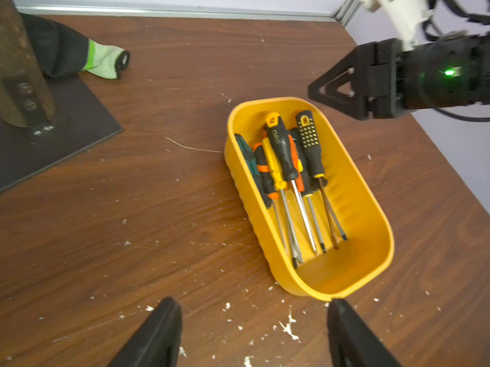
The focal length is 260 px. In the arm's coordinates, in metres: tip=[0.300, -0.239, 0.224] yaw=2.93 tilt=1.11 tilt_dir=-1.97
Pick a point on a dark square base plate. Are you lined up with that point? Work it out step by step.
Dark square base plate: pixel (13, 142)
Spot straight below the gripper: (176, 331)
Error right in the image ≈ -0.202 m
Error up in the image ≈ 0.159 m
Image right, in the arm's axes = (cos(yaw), sin(yaw)) = (cos(2.93), sin(2.93)) = (-0.978, 0.210)
Image up, in the arm's axes = (-sin(yaw), cos(yaw)) = (-0.210, -0.978)
Move = error right · image right + error up · image up = -0.202 · (-0.978, 0.210) + 0.159 · (-0.210, -0.978) = (0.164, -0.198) m
Goal = tip + move = (0.300, -0.239) + (0.164, -0.198) = (0.464, -0.437) m
Length of the move = √(0.164² + (-0.198)²) = 0.257 m
Lined up (within 0.02 m)? 0.257 ≥ 0.02, so no
